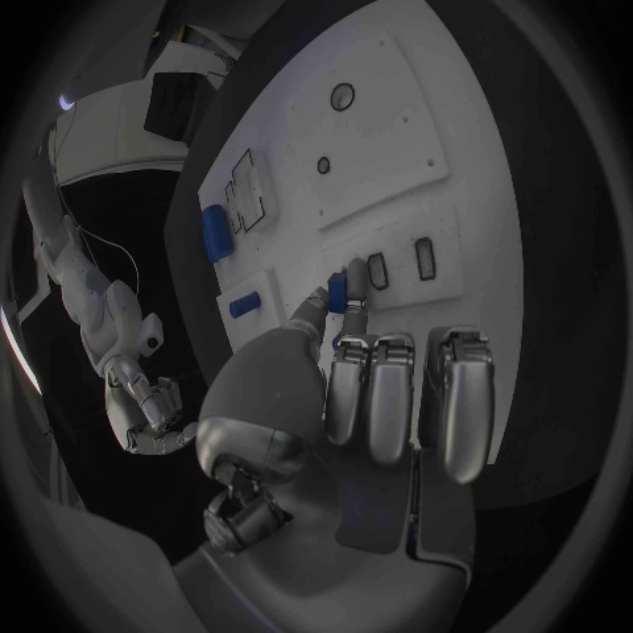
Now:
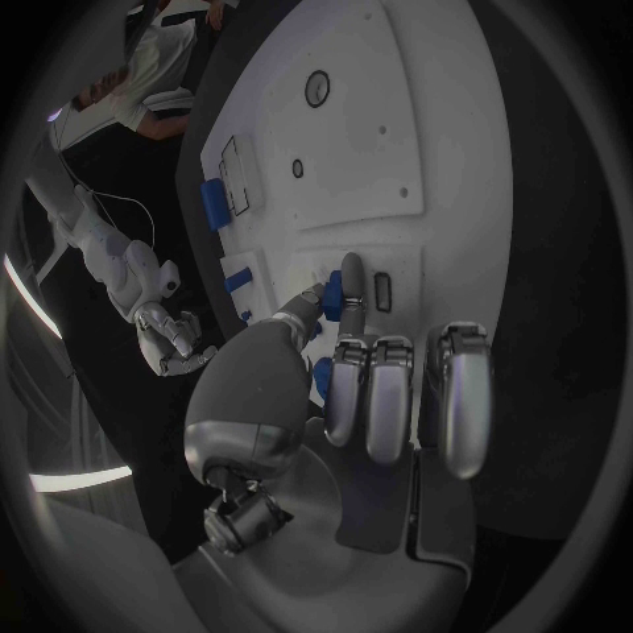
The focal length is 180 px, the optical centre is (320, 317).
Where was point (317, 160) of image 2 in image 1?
[344, 153]
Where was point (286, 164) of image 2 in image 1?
[311, 164]
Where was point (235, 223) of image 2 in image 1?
[238, 250]
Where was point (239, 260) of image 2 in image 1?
[243, 286]
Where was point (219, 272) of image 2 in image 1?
[214, 315]
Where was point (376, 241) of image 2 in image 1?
[408, 216]
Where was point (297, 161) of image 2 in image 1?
[323, 159]
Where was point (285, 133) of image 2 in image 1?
[308, 138]
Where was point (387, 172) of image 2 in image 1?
[413, 150]
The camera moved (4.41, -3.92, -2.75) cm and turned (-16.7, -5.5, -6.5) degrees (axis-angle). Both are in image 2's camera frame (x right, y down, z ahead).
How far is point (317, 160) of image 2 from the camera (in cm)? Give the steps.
Match in image 1: (344, 153)
Lens distortion: too large to triangulate
Depth ~ 10.8 cm
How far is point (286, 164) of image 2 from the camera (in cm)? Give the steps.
Match in image 1: (311, 164)
Lens distortion: too large to triangulate
Depth ~ 12.6 cm
